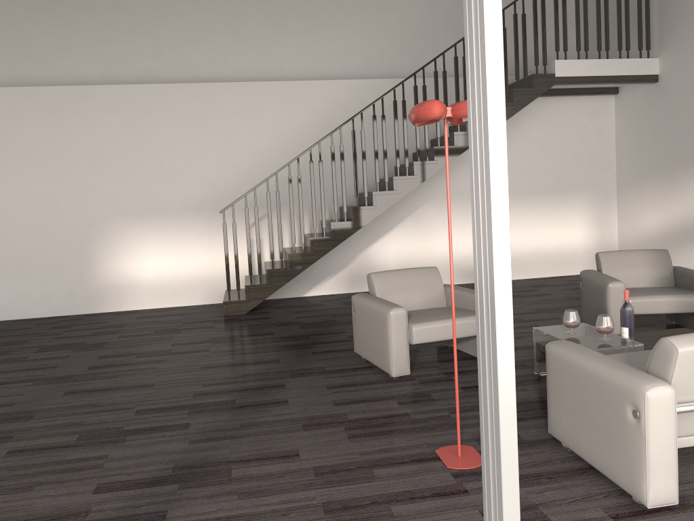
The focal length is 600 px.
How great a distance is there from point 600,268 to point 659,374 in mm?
3335

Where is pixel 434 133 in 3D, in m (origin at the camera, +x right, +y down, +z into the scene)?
(1.25, -1.49, 8.65)

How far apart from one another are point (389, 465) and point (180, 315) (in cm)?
503

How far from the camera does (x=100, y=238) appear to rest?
799 cm

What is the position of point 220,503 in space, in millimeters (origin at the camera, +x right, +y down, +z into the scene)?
(-577, 1212, 2740)

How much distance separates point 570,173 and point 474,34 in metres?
7.85

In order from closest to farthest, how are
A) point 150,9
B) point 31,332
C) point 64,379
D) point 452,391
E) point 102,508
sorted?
1. point 102,508
2. point 452,391
3. point 64,379
4. point 31,332
5. point 150,9

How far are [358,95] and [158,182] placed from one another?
9.82ft

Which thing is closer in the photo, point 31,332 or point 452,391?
point 452,391

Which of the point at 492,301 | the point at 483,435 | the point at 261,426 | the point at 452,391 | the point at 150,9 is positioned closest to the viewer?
the point at 492,301

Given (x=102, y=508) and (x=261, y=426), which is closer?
(x=102, y=508)

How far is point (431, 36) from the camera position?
9588 mm

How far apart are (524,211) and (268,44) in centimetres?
463

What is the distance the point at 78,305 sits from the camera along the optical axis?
7.99 m

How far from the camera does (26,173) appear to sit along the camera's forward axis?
7.79m

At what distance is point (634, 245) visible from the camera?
883 centimetres

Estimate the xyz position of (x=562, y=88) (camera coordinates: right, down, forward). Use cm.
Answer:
(316, -218, 882)

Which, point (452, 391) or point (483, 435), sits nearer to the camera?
point (483, 435)

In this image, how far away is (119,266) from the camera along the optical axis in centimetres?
804

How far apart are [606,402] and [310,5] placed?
8.06 m

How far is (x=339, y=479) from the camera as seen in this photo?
290 cm

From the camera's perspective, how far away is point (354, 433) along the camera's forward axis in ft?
11.4

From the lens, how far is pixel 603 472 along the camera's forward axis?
2.73 meters
